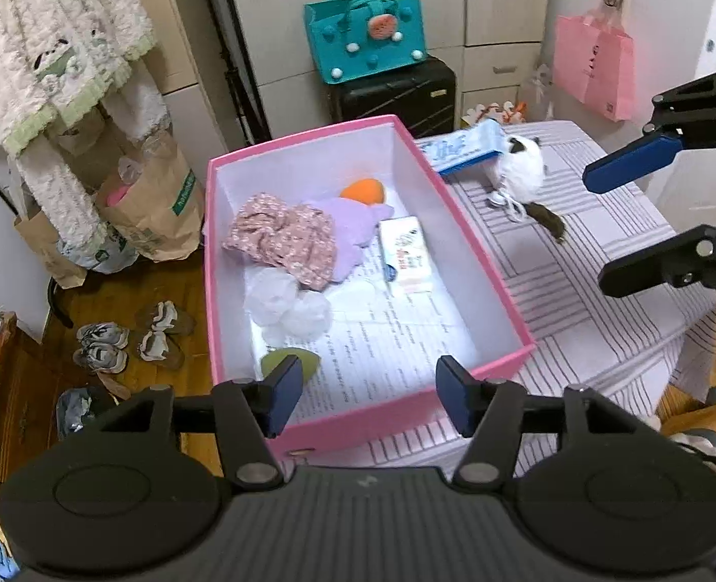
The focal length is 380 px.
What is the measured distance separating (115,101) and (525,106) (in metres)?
1.40

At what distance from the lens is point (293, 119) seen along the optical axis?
3.612ft

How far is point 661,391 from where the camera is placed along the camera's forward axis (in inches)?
11.13

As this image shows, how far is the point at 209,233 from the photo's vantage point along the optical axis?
299 mm

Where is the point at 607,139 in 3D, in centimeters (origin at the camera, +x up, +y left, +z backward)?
(47.1, -79.1, -94.1)

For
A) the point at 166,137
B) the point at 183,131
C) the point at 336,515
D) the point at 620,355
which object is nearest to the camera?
the point at 336,515

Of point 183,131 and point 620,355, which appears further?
point 183,131

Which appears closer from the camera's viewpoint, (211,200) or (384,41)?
(211,200)

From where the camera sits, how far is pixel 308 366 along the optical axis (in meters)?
0.33

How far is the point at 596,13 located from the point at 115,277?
6.299 feet

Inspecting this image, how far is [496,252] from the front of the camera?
1.294ft

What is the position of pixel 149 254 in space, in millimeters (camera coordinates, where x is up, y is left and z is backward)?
(106, 644, -1043)

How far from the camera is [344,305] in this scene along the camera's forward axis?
14.61 inches

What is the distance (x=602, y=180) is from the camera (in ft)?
0.53

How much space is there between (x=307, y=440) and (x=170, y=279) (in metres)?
1.21

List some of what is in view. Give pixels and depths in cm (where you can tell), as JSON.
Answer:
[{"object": "white cat plush", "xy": [521, 170], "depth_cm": 38.9}, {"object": "blue tissue pack", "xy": [468, 150], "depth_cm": 40.9}, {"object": "white mesh puff", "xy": [285, 304]}, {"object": "pink box", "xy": [306, 137], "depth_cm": 36.7}, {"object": "purple plush", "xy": [356, 231], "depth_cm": 39.0}, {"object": "black suitcase", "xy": [397, 94], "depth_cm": 89.6}]

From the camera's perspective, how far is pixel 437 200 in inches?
12.67

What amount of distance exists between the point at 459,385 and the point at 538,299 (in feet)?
0.93
